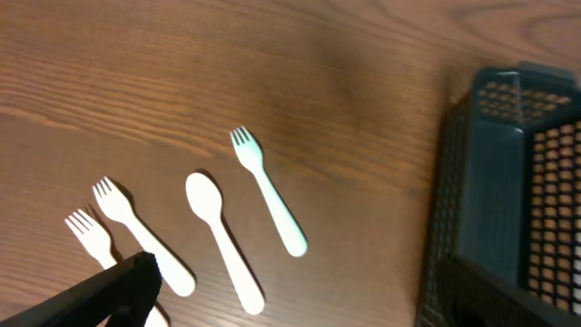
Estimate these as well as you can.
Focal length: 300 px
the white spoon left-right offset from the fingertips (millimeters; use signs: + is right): -96
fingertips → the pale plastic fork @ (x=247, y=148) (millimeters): 248
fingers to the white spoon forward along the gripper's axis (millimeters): 201
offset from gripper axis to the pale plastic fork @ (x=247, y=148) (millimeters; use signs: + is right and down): -51, 58
